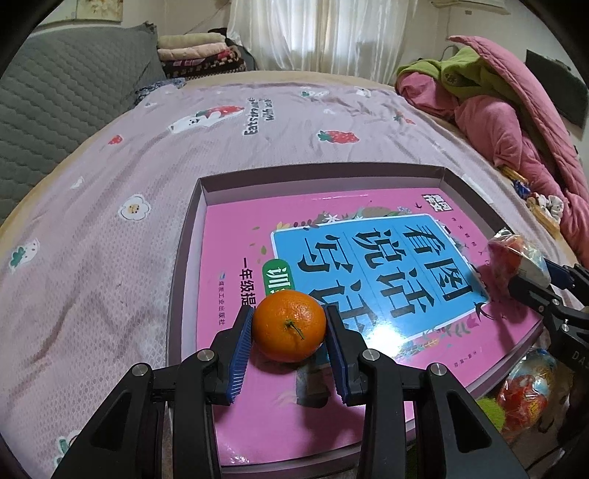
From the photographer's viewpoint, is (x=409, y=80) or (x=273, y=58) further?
(x=273, y=58)

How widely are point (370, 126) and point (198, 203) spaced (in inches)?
14.97

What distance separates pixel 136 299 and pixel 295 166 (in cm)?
18.2

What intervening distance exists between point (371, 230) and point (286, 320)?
0.123 m

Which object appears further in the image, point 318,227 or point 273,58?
point 273,58

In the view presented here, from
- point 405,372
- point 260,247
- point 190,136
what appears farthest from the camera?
point 190,136

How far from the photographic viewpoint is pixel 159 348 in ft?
0.390

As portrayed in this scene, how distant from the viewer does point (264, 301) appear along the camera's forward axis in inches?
4.37

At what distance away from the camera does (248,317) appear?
0.348 feet

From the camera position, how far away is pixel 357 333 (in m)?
0.092

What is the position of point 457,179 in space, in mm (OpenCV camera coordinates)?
(212, -93, 222)

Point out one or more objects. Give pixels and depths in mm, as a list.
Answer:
- pink book (235, 258): 168 mm
- shallow box (324, 176): 222 mm

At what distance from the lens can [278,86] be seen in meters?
0.580

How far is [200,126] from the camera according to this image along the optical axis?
0.345 metres

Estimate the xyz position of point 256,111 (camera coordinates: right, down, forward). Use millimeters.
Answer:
(-72, -288, 398)

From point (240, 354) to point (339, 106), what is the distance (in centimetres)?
57.2

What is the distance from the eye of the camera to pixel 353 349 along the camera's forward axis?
0.081m

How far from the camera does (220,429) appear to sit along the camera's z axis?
0.285 feet
